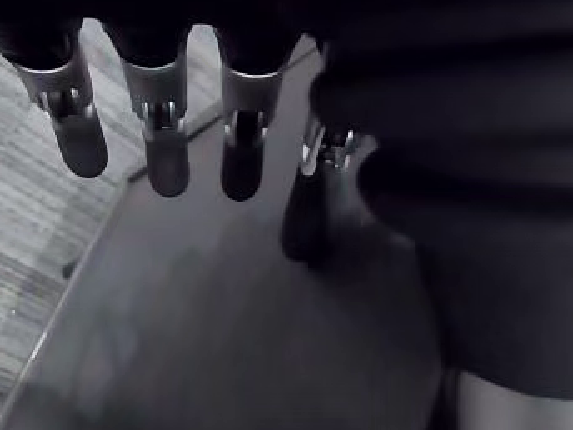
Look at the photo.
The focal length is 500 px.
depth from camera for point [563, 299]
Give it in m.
Approximately 0.054 meters.

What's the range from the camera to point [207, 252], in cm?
Approximately 20.2 centimeters.

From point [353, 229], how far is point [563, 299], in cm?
Approximately 8.8 centimeters.

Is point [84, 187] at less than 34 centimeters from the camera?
No.

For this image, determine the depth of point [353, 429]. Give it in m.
Approximately 0.098 meters.

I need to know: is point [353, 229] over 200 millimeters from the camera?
No.

